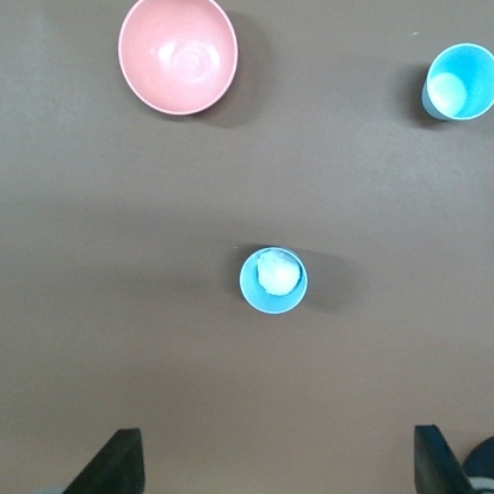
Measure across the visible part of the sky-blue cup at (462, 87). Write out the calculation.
True size ≈ 8.1 cm
Edge pixels: (462, 44), (462, 119)
Size in pixels = 119 − 44 = 75 px
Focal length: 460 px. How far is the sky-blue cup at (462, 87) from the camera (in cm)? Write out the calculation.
Distance = focal length × true size / size in pixels = 460 × 8.1 / 75 = 49.7 cm
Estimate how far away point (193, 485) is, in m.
0.668
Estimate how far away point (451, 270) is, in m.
0.594
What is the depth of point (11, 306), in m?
0.630
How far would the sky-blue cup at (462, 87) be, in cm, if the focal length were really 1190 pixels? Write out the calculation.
Distance = focal length × true size / size in pixels = 1190 × 8.1 / 75 = 128.5 cm
